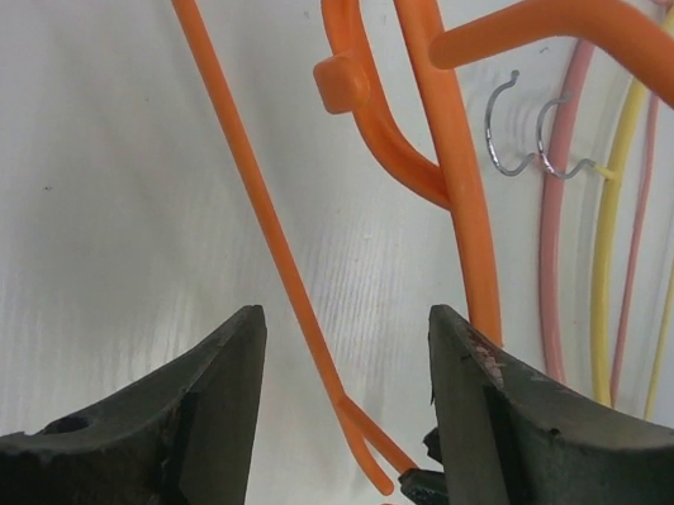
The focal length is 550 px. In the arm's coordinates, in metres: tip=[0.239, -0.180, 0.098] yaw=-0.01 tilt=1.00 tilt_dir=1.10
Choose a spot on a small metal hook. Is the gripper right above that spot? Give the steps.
Small metal hook: pixel (507, 171)
Where the gripper would land: (220, 291)
Error right in the picture ~ 0.171 m
Error up in the picture ~ 0.059 m
Picture right, in the arm's axes = (cos(yaw), sin(yaw)) = (cos(-0.01), sin(-0.01)) = (1.000, -0.010)
Picture up, in the arm's axes = (-sin(yaw), cos(yaw)) = (0.010, 1.000)
Move = error right * picture right + error up * picture up = 0.171 * (1.000, -0.010) + 0.059 * (0.010, 1.000) = (0.172, 0.057) m
New position = tip + move = (0.239, -0.180) + (0.172, 0.057) = (0.411, -0.123) m
Length of the move = sqrt(0.172**2 + 0.057**2) = 0.181 m
Lined up (within 0.02 m)? 0.181 >= 0.02, so no
